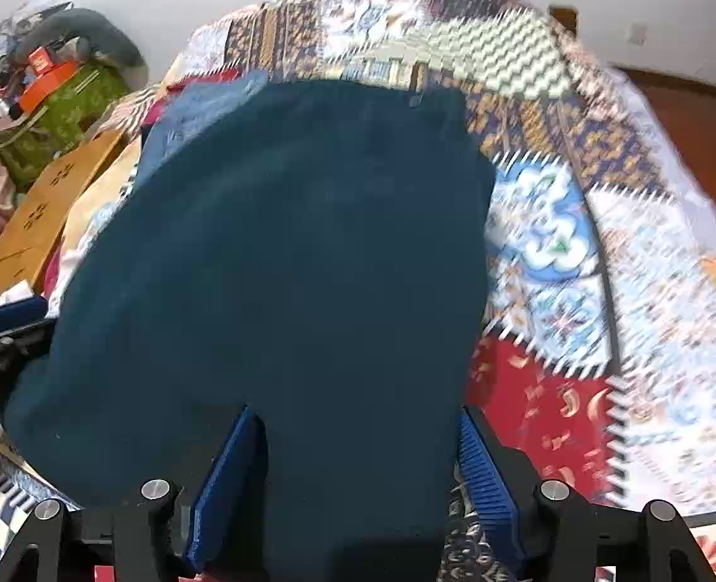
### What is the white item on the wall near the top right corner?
A wall outlet or switch plate

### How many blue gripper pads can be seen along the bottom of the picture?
Two

### Tell which is farther away: the spot at pixel (x=386, y=122) or the pants seen at (x=288, y=253).
the spot at pixel (x=386, y=122)

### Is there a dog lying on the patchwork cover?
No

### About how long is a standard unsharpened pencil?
A standard unsharpened pencil is about 19 centimeters (7.5 inches) long.

### What distance separates the spot at pixel (x=568, y=263) from the pants seen at (x=288, y=253)?
8.1 inches

### Estimate the camera's range to the spot at pixel (x=568, y=263).
10.0 inches

